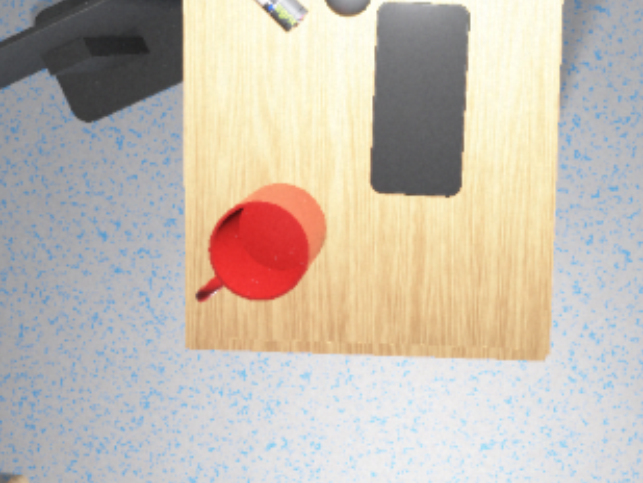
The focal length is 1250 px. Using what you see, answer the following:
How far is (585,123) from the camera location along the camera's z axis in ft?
5.55

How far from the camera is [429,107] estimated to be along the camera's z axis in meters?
1.02

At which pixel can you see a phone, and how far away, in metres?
(419, 98), 1.016 metres

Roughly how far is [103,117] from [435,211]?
84.2cm

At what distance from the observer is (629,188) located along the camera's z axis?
170.0cm

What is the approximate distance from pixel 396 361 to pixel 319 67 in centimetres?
82.1

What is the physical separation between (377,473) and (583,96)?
61.3 cm

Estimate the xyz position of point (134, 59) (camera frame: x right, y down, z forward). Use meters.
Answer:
(-0.258, -0.251, 1.729)

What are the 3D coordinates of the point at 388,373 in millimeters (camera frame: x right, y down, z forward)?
(95, 189, 1784)

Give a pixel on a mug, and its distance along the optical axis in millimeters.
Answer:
(265, 244), 1056 millimeters

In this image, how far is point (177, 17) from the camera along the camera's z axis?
5.660ft

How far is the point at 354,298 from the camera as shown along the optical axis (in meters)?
1.06

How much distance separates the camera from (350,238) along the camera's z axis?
1.05 m

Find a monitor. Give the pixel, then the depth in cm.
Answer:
(63, 53), 147.7 cm

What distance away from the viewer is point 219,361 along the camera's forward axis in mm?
1811

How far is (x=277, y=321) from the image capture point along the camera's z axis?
107.0cm
